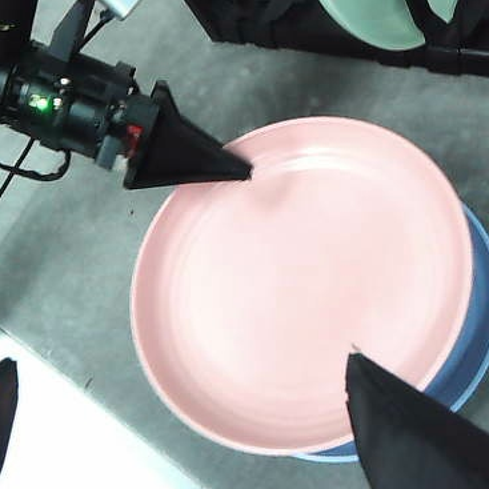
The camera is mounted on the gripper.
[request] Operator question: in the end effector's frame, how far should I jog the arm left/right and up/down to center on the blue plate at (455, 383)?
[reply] Right: 15 centimetres, down: 12 centimetres
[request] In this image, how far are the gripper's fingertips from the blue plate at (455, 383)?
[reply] Around 25 centimetres
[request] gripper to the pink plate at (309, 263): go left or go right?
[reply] Right
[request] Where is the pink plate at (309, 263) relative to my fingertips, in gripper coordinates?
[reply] Right: 8 centimetres, down: 7 centimetres, forward: 22 centimetres
